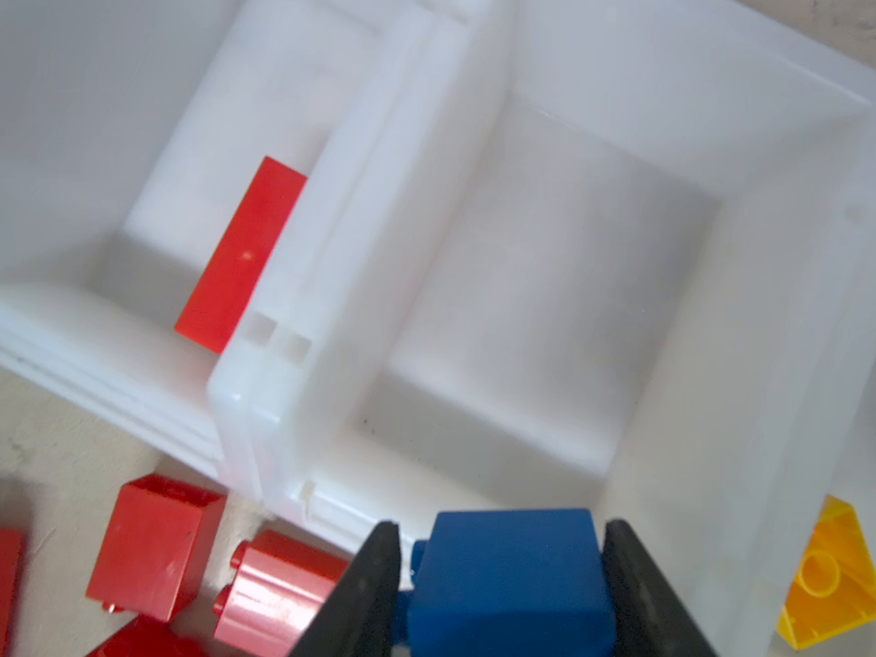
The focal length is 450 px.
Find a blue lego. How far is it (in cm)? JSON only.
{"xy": [511, 619], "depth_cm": 7.1}
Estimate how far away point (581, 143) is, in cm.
19.2
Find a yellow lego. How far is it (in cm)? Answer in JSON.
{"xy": [838, 596], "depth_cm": 14.2}
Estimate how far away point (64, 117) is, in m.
0.149
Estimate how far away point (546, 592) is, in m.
0.075
